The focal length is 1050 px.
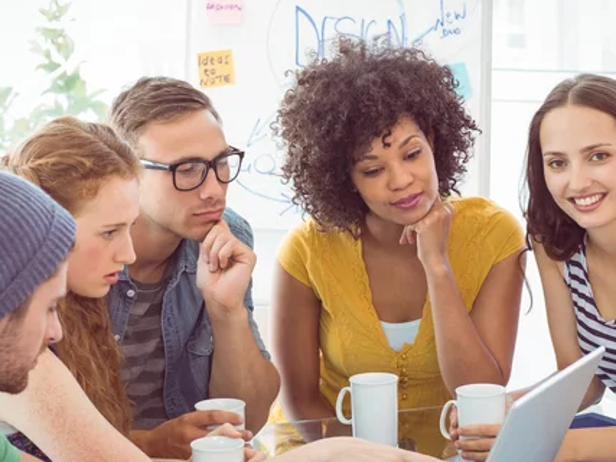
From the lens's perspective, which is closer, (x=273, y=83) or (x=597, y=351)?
(x=597, y=351)

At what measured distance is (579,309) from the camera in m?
1.91

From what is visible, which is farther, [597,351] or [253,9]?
[253,9]

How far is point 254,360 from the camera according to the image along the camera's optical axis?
1992 millimetres

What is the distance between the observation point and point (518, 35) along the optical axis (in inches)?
158

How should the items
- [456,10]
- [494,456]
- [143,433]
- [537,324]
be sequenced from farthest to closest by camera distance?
[537,324], [456,10], [143,433], [494,456]

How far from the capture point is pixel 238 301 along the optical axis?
1970 mm

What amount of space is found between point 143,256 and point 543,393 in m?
0.96

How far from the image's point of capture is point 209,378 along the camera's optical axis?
204 centimetres

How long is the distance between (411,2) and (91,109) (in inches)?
48.7

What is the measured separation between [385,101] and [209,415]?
76 centimetres

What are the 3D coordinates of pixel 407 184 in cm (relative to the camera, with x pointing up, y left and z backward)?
(9, -19, -197)

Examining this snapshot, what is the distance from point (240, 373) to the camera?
1.97 metres

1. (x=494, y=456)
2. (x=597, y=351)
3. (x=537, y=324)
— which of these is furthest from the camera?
(x=537, y=324)

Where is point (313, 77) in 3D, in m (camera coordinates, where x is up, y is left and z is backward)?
(0.32, -0.01, -2.19)

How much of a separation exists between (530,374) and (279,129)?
6.18 ft

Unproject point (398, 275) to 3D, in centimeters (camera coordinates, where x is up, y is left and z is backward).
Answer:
(-9, -19, -216)

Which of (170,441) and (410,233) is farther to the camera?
(410,233)

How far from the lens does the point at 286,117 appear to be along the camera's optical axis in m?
2.22

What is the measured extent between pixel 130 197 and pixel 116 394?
13.0 inches

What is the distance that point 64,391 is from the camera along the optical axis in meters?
1.37

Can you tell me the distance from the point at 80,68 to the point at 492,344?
2083mm

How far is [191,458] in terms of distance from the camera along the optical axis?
4.84 feet
